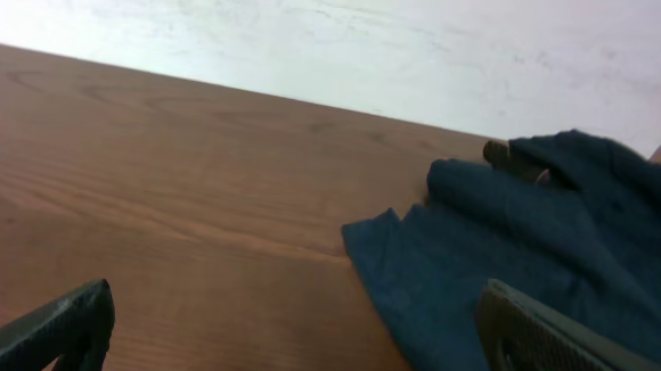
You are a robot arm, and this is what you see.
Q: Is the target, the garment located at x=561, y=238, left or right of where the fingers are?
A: Easy: right.
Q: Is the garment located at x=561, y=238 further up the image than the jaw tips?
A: Yes.
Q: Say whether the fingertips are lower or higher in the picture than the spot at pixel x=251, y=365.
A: In the picture, the fingertips appear higher than the spot at pixel x=251, y=365.
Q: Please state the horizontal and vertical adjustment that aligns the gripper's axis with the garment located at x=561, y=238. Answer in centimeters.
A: Move the gripper 22 centimeters right and 11 centimeters down.
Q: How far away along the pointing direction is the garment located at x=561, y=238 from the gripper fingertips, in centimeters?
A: Looks like 19 centimeters.
